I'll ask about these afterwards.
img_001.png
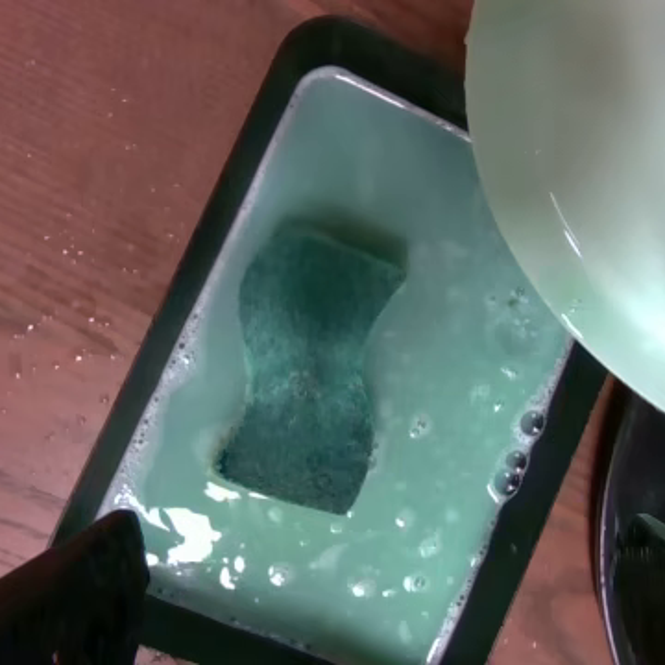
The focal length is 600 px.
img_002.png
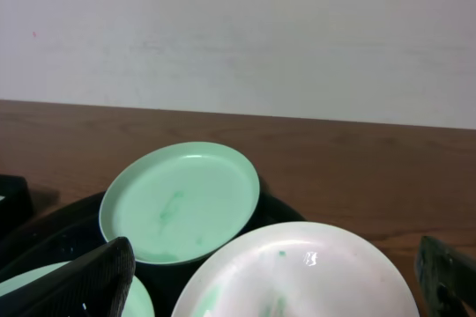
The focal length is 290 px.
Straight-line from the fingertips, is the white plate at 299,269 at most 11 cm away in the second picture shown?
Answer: No.
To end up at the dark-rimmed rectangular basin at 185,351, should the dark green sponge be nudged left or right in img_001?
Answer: left
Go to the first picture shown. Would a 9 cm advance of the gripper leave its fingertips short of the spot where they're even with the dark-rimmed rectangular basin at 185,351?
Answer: Yes.
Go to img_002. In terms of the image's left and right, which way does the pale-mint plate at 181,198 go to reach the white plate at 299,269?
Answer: right
